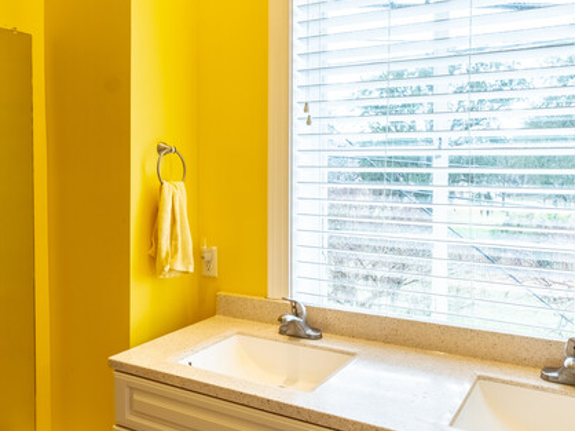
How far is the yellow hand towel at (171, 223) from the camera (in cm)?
184.6
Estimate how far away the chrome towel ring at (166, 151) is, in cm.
191.0
